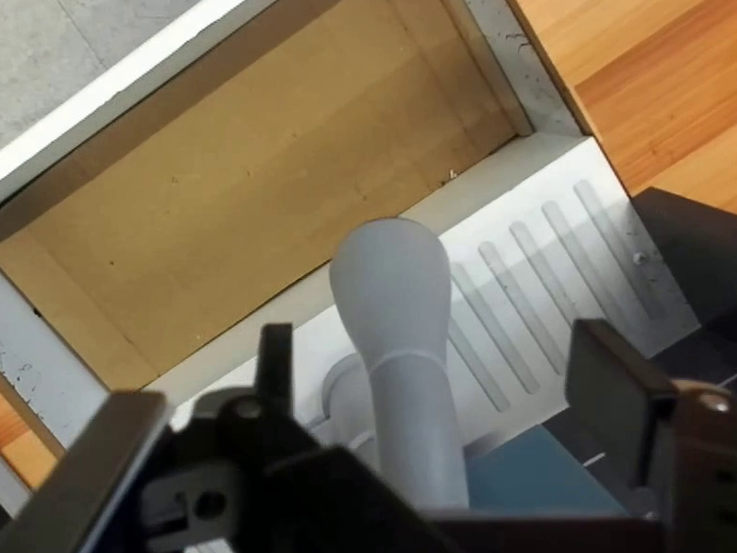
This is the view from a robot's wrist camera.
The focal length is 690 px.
distance from camera to the spout at x=413, y=375? Give it in m. Digits only.
0.168
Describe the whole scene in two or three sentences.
A toy-like sink unit with a tan basin and a white ridged draining area sits among wood-patterned and grey surfaces. A rounded grey piece that looks like a faucet points over the basin. Dark gripper parts show along the bottom of the view.
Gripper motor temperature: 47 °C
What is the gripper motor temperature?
47 °C
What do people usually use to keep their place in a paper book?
A bookmark
What's the depth to the sink at x=124, y=86? Give it in m. Digits only.
0.337
Could you tell me how far apart the spout at x=413, y=375 and the spot at x=69, y=128 really are? Give it in m. Digits only.
0.255
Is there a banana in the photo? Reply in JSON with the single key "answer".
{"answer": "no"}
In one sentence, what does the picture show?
It shows a close view from above of a toy-like sink with a grey faucet-shaped piece, with dark gripper parts in the foreground.
